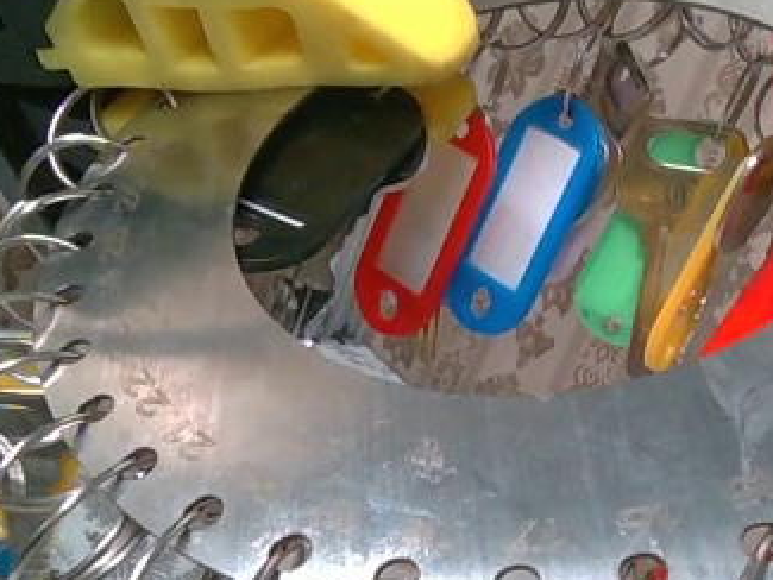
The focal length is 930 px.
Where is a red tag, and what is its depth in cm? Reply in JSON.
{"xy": [424, 224], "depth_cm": 15.3}
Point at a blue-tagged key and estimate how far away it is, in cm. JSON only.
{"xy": [550, 169], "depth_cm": 15.2}
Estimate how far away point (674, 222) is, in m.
0.151
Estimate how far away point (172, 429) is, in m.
0.107
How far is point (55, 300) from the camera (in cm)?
12.2
